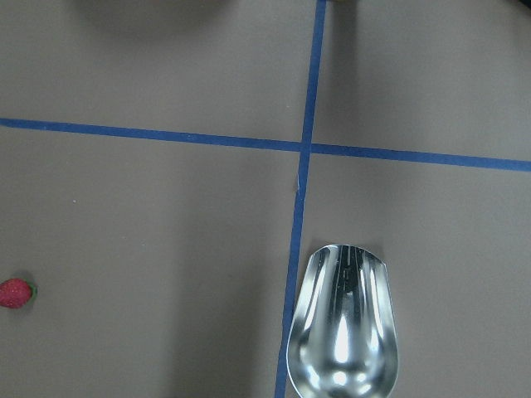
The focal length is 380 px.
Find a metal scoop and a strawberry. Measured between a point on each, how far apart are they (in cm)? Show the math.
Metal scoop: pixel (342, 343), depth ≈ 34.9 cm
Strawberry: pixel (17, 290), depth ≈ 39.2 cm
Offset in the image plane ≈ 32.6 cm
Depth offset = 39.2 - 34.9 = 4.3 cm
Distance = √(offset in the image plane² + depth offset²) = √(32.6² + 4.3²) = 32.9 cm
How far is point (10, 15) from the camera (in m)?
0.439
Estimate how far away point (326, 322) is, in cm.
35.4
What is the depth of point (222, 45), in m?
0.409
